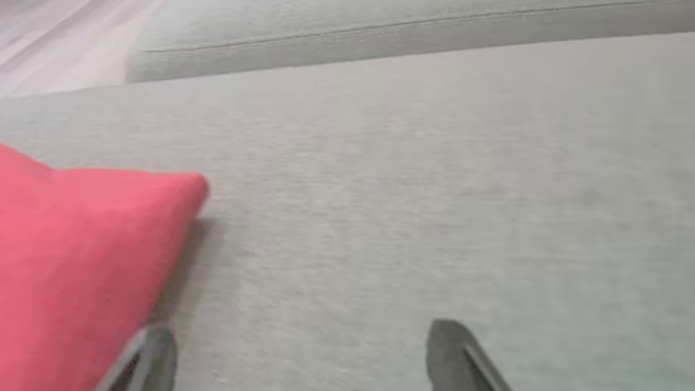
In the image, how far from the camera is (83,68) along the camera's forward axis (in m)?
1.66

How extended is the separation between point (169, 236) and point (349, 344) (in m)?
0.07

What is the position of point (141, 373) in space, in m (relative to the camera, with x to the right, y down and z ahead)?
(-0.030, 0.026, 0.087)

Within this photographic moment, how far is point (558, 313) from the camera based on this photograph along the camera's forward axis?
0.17 m

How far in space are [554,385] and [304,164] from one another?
136mm

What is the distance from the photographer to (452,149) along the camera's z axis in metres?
0.24

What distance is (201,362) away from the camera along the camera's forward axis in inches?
6.63

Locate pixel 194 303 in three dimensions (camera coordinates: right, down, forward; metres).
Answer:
(-0.048, 0.033, 0.189)

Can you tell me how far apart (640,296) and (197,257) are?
0.13m

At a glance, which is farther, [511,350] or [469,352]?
[511,350]

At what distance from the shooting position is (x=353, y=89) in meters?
0.32

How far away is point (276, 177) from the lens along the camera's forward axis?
24.6 centimetres

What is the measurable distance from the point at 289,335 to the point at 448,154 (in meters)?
0.10

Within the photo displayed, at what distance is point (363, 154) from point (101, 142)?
0.14 metres

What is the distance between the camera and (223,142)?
0.929ft

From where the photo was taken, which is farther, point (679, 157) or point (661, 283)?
point (679, 157)

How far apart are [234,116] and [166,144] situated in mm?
38

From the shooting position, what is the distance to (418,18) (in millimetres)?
533

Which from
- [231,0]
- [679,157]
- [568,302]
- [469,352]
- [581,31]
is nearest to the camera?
[469,352]

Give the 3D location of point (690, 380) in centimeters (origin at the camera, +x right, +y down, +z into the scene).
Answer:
(7.8, 4.2, 14.3)

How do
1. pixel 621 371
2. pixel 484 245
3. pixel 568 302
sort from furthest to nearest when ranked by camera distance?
pixel 484 245, pixel 568 302, pixel 621 371

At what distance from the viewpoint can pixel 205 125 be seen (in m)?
0.31

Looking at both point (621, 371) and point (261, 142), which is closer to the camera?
point (621, 371)
